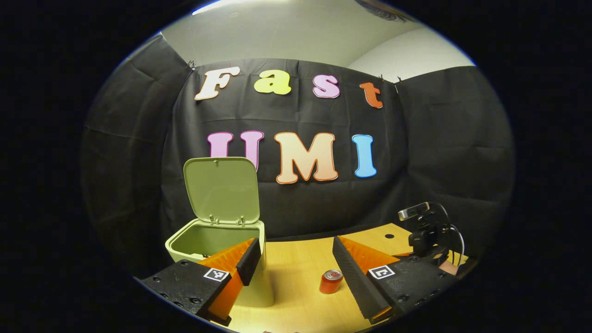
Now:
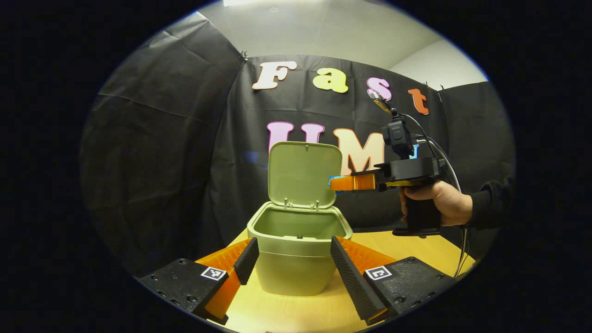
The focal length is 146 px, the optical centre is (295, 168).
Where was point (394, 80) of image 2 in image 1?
[344, 76]
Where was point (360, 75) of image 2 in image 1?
[306, 74]
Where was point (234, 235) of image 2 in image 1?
hidden
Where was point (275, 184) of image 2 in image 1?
[197, 201]
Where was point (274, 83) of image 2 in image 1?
[216, 92]
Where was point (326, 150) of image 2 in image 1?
[237, 162]
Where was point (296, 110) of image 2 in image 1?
[236, 118]
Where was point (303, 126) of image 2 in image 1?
[242, 135]
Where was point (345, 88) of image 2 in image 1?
[288, 89]
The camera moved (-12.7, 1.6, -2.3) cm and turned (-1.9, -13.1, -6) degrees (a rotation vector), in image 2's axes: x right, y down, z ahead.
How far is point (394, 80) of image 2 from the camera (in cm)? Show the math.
In image 1: (344, 76)
Lens distortion: too large to triangulate
Depth by eye ≈ 69.3 cm
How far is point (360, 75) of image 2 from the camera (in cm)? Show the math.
In image 1: (306, 74)
Lens distortion: too large to triangulate
Depth by eye ≈ 72.6 cm
